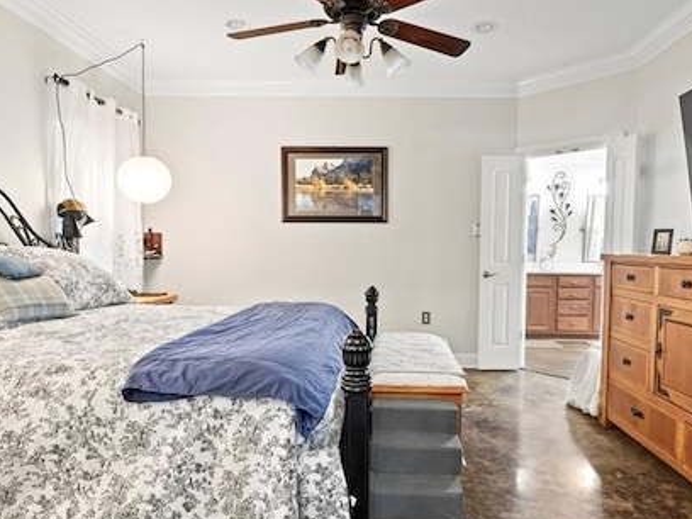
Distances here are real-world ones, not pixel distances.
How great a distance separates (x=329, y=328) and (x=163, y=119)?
11.4 ft

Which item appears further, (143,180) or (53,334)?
(143,180)

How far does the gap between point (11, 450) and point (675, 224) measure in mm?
3877

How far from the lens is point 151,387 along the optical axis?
5.18 feet

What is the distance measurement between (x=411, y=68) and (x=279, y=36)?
48.2 inches

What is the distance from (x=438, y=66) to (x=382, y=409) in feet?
10.7

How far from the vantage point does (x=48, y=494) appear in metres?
1.67

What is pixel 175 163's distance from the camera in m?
4.94

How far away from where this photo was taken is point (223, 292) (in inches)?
194

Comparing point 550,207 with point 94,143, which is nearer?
point 94,143

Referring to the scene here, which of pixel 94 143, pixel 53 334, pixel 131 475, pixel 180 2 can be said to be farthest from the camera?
pixel 94 143

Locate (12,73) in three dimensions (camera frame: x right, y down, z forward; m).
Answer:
(-2.08, -1.16, 3.27)

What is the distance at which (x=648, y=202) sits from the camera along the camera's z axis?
370cm

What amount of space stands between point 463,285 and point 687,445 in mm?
2587

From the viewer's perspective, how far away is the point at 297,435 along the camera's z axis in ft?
5.11

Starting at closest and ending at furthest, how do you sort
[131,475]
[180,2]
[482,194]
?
1. [131,475]
2. [180,2]
3. [482,194]

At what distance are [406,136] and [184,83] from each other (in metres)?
2.16

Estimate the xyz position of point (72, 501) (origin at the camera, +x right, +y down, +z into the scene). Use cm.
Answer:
(-90, 80, 165)

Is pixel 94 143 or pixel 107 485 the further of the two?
pixel 94 143

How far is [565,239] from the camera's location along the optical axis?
274 inches

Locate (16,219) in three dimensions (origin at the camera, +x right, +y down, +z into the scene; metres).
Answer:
(-2.11, -0.25, 3.31)

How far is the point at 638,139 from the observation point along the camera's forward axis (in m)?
3.73

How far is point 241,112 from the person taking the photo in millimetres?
4880
